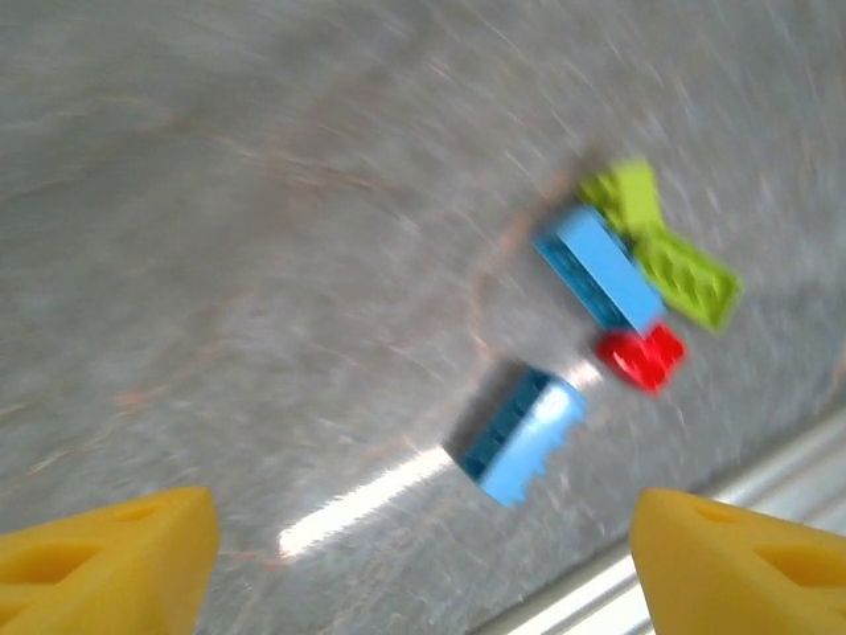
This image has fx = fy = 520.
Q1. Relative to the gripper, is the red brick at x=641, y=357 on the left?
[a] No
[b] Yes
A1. [a] No

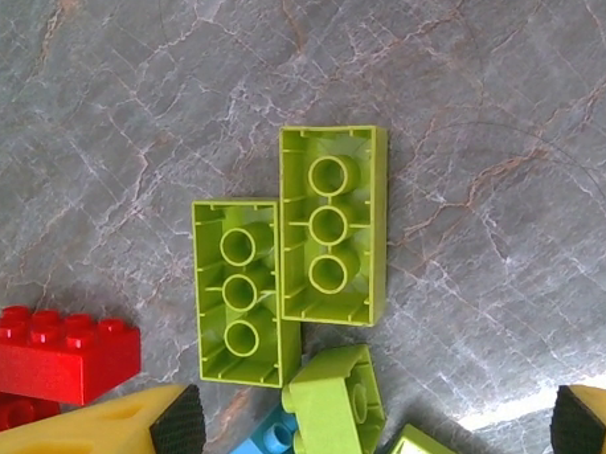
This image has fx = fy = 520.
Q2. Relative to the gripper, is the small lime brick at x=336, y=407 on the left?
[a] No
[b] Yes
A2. [b] Yes

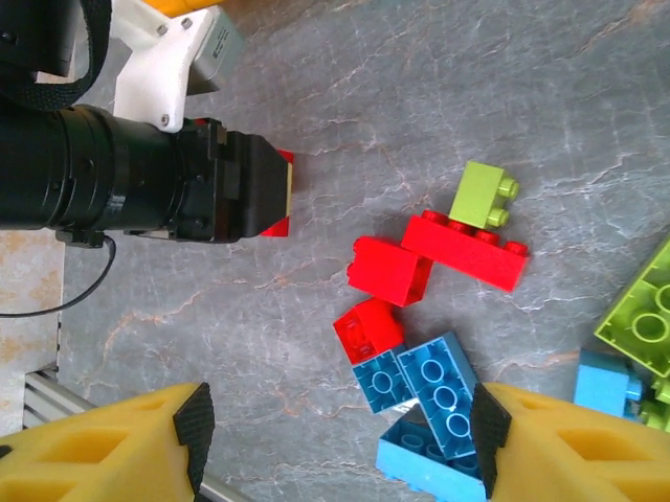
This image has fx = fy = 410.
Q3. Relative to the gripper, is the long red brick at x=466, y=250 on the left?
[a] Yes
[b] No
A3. [b] No

